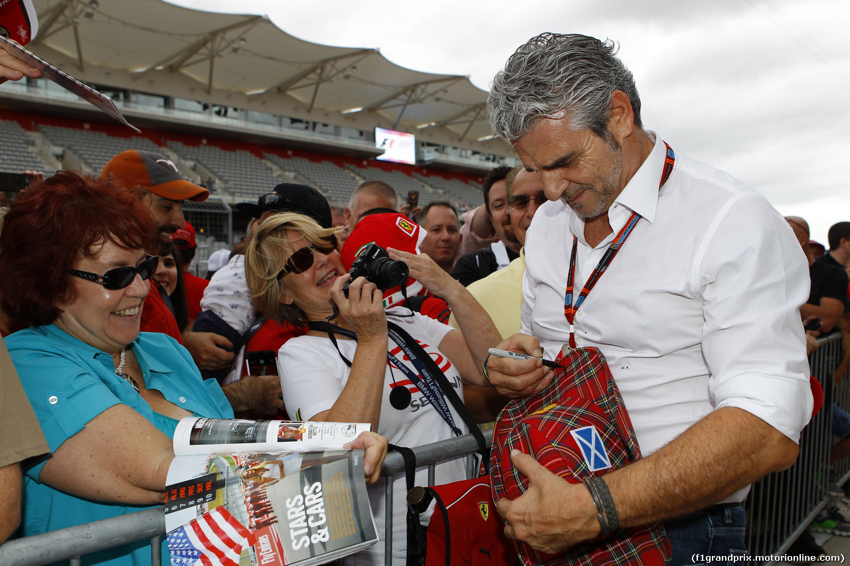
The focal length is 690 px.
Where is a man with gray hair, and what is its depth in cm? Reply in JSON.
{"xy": [647, 305], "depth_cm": 104.9}
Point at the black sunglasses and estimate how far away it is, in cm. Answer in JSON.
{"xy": [121, 275], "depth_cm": 113.6}
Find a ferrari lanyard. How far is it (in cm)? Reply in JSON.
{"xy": [606, 256], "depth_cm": 111.5}
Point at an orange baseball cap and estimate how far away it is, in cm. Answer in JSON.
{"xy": [152, 175], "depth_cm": 185.2}
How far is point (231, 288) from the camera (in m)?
1.817
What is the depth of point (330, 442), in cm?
92.5
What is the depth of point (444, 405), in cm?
137.3
